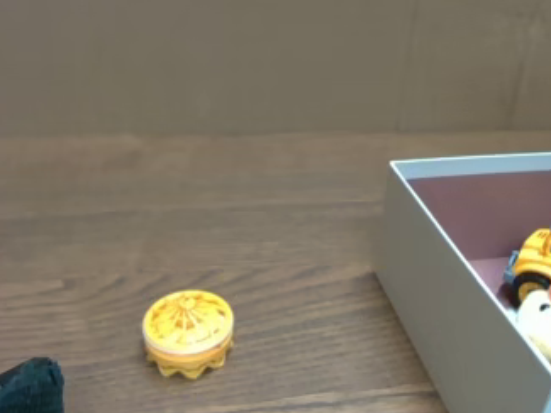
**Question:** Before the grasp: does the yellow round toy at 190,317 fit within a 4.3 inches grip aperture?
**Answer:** Yes

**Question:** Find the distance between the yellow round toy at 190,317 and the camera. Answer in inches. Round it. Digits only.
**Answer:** 13

